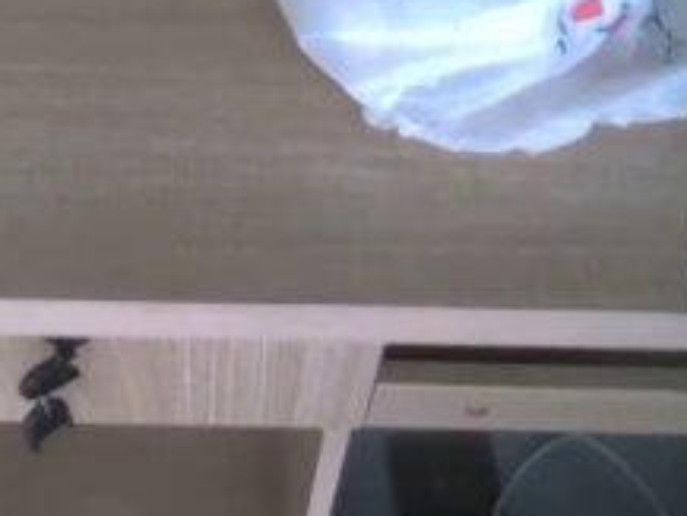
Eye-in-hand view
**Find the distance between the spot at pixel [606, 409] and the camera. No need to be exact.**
~56 cm

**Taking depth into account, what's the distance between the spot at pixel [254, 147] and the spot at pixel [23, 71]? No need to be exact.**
~12 cm

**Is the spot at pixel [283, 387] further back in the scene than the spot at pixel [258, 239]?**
yes

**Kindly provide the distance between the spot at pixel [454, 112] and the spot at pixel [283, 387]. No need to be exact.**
~16 cm

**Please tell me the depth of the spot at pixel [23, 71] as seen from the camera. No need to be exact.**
~48 cm

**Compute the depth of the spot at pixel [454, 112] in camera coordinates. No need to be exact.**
~45 cm

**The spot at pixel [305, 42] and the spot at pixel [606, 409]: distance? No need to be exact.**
~25 cm

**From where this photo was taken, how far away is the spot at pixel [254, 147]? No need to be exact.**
~47 cm

